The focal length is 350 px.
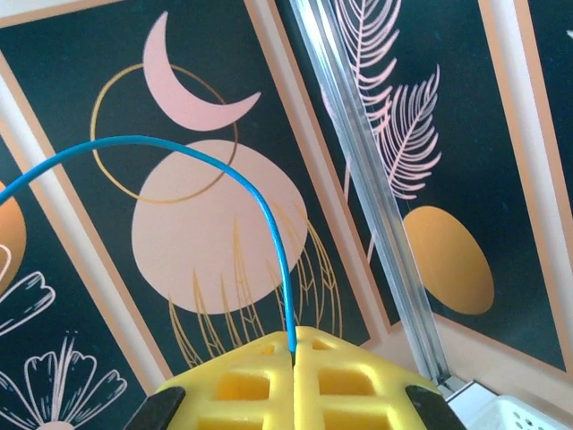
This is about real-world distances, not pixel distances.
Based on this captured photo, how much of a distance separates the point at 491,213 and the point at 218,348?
1.354 ft

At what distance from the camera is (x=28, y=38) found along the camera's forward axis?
413 millimetres

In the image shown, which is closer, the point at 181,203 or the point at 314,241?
the point at 181,203

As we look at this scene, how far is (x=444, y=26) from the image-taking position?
360 millimetres

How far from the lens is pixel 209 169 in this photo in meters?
0.502

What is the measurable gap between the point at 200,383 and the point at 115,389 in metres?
0.513

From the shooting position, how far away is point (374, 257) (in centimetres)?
60.6

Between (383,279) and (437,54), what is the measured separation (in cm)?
37.0

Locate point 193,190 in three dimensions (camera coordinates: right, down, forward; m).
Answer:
(-0.130, -0.040, 0.497)

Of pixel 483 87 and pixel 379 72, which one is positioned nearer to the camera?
pixel 483 87

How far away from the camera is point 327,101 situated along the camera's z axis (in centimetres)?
54.7

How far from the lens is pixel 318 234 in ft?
1.860

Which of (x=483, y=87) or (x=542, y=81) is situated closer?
(x=542, y=81)

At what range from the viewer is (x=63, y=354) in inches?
17.95

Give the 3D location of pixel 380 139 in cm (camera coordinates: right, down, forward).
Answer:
(14.3, -12.0, 53.4)

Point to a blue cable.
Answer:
(271, 222)

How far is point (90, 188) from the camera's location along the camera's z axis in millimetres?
451

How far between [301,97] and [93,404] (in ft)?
1.719
